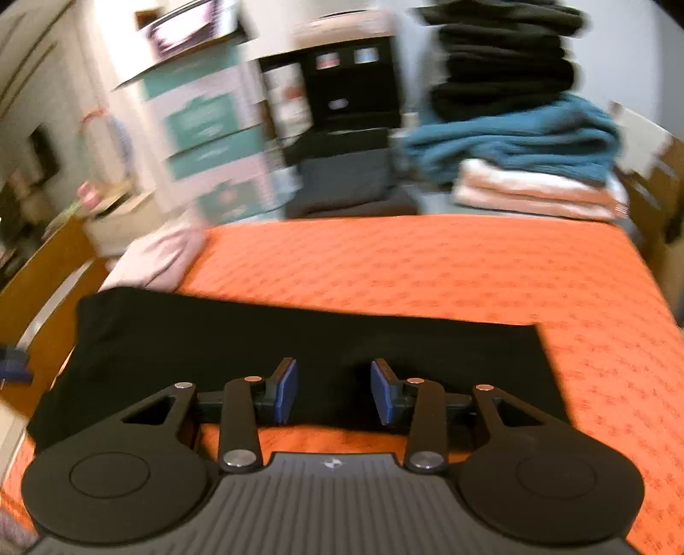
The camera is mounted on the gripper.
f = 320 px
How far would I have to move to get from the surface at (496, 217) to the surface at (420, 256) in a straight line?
143 millimetres.
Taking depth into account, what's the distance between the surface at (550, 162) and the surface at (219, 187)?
505 millimetres.
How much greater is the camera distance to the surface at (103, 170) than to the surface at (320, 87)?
1583 millimetres.
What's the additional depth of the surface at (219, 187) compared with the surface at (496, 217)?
85 millimetres.
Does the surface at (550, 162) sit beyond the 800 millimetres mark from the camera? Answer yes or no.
No.
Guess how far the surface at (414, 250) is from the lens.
372 millimetres.
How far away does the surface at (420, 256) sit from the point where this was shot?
362 millimetres.
